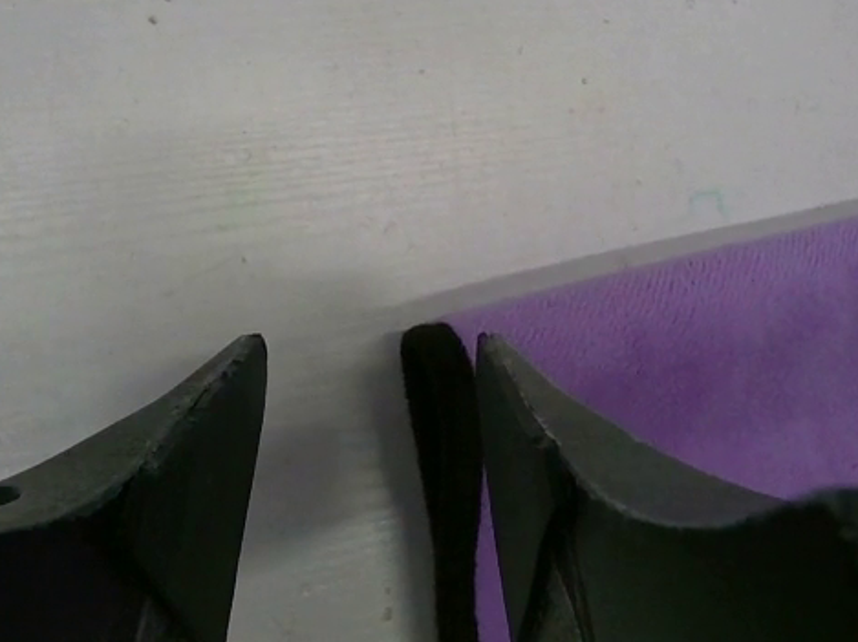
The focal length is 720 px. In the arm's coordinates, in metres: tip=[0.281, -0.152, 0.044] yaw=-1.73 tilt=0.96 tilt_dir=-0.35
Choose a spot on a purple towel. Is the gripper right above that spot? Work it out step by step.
Purple towel: pixel (805, 361)
Where the gripper would land: (341, 337)
Offset right in the picture ≈ 0.140 m
Offset up in the picture ≈ -0.008 m
Picture right, in the arm's axes = (cos(yaw), sin(yaw)) = (cos(-1.73), sin(-1.73)) = (-0.159, -0.987)
Picture up, in the arm's axes = (-sin(yaw), cos(yaw)) = (0.987, -0.159)
Move = offset right × picture right + offset up × picture up = 0.140 × (-0.159, -0.987) + (-0.008) × (0.987, -0.159) = (-0.030, -0.137) m
New position = tip + move = (0.281, -0.152) + (-0.030, -0.137) = (0.251, -0.289) m
Distance to move = √((-0.030)² + (-0.137)²) = 0.140 m
Lined up (within 0.02 m)? 0.140 ≥ 0.02, so no
